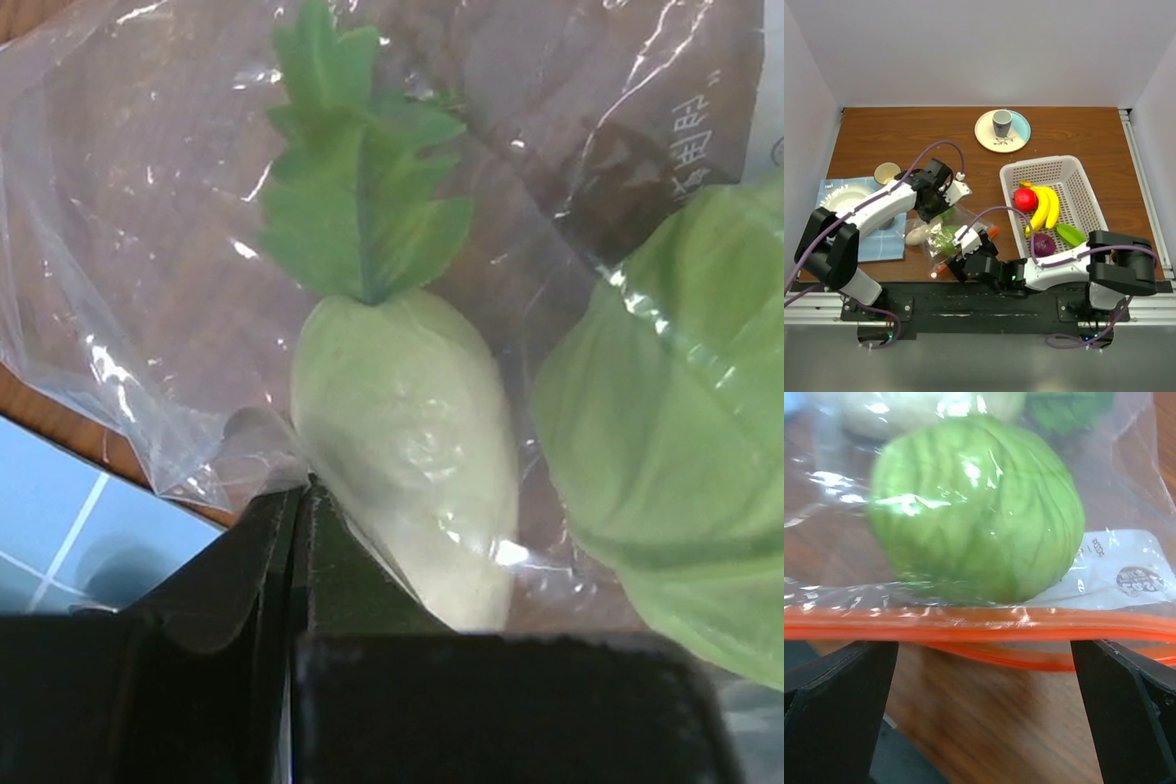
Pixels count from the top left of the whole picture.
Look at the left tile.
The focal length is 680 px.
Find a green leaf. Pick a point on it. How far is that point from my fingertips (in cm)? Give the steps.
Where the fingertips would meet: pixel (302, 484), depth ≈ 14.8 cm
Green leaf: pixel (367, 208), depth ≈ 13.6 cm
Ahead = object depth − fingertip depth = 13.6 − 14.8 = -1.2 cm
Right of the fingertips ≈ 1.4 cm
Down from the fingertips ≈ -5.7 cm
Distance = √(ahead² + right² + down²) = √((-1.2)² + 1.4² + (-5.7)²) = 6.0 cm
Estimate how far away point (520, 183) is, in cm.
14.5
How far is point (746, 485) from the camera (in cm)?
10.1
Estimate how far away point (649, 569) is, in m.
0.11
